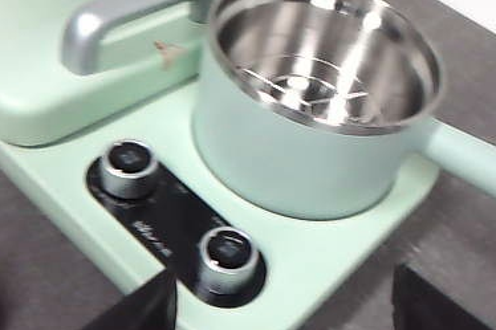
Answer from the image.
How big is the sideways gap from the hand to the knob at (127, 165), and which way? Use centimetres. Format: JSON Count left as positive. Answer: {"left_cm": 9.4}
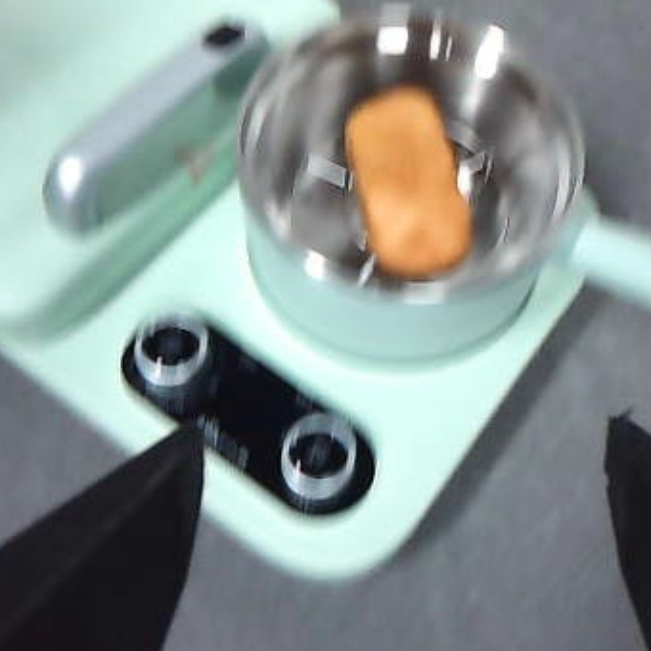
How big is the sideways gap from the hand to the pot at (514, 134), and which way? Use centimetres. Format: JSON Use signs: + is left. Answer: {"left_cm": -5.3}
